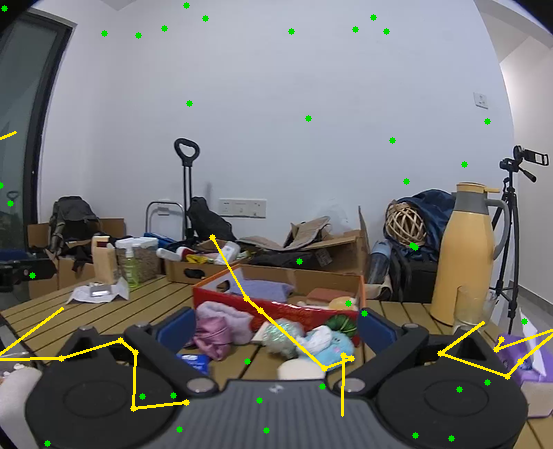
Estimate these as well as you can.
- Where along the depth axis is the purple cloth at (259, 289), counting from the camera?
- 0.608 m or so.
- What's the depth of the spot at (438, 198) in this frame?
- The spot at (438, 198) sits about 0.890 m away.
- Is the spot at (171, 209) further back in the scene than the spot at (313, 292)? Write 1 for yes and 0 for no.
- 1
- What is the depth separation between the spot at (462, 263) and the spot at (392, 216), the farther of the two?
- Close to 0.573 m.
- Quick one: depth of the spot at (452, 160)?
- 0.985 m from the camera.
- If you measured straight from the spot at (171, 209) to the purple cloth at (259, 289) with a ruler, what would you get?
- The distance is about 1.016 m.
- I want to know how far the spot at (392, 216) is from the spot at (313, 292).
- It's about 0.620 m.
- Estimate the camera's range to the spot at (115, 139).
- I'd say 1.403 m.
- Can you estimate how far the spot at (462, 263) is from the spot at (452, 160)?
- Looks like 0.864 m.
